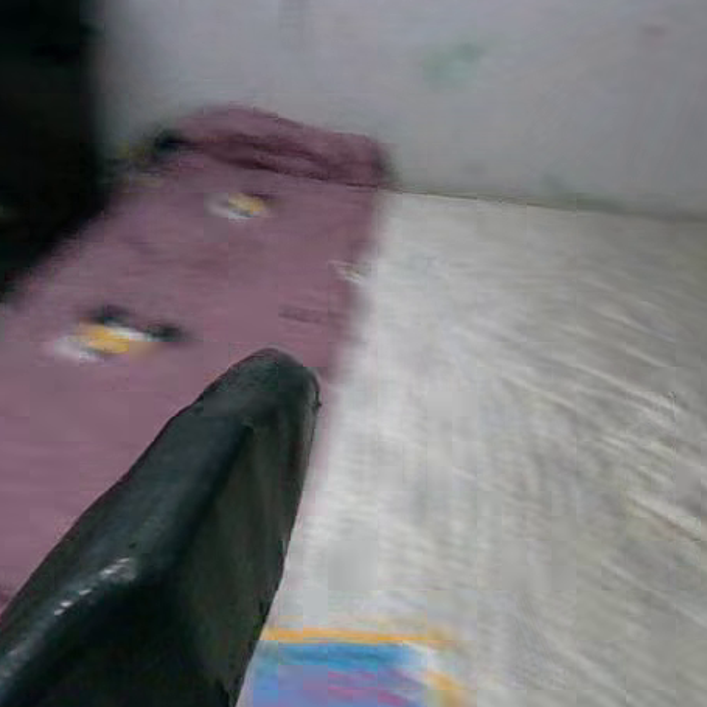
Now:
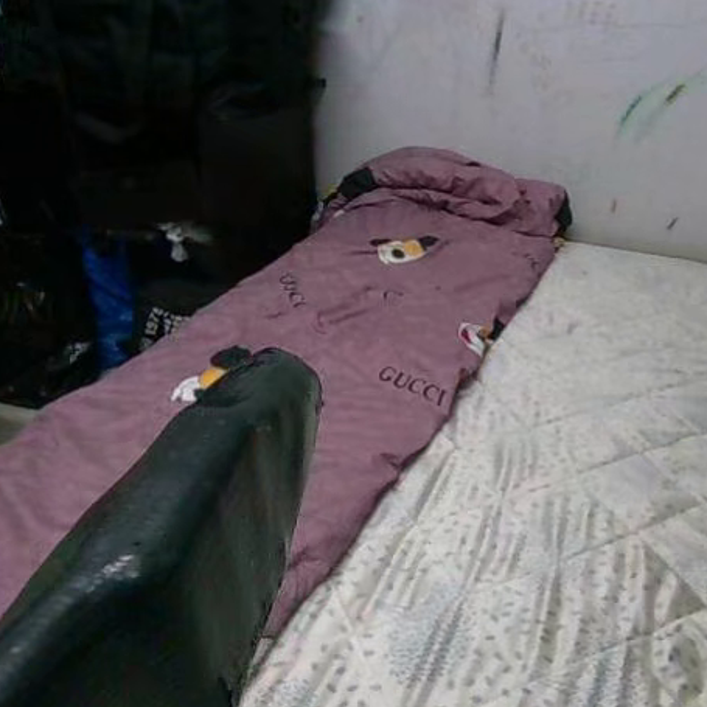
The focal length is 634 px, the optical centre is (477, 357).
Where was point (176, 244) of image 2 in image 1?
out of view
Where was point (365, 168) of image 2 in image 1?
[173, 128]
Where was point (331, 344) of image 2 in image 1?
[215, 295]
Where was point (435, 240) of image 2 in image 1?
[271, 196]
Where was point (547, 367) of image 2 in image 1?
[418, 292]
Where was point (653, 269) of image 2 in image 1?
[469, 209]
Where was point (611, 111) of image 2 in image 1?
[414, 67]
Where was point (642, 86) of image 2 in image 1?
[439, 45]
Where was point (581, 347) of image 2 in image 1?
[439, 274]
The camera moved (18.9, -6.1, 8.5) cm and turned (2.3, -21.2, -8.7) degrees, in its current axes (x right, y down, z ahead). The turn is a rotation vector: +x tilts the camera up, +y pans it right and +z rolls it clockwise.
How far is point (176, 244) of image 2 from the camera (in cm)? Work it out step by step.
Match in image 1: out of view, so can't triangulate
Estimated depth ≈ 119.3 cm
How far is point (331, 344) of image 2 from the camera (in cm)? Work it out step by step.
Match in image 1: (215, 295)
Lens distortion: small
With the camera's turn undone = (215, 295) rotated by (-2.3, 21.2, 8.7) degrees = (472, 306)
Parallax in x = 472 - 331 = 141 px
Pixels from centre = 472 - 477 = -5 px
Depth = (focal length × move right - pixels from centre × move ahead) / parallax = (634 × 18.9 - (-5) × 8.5) / 141 = (11982.6 - (-42.5)) / 141 = 12025.1 / 141 = 85.3 cm
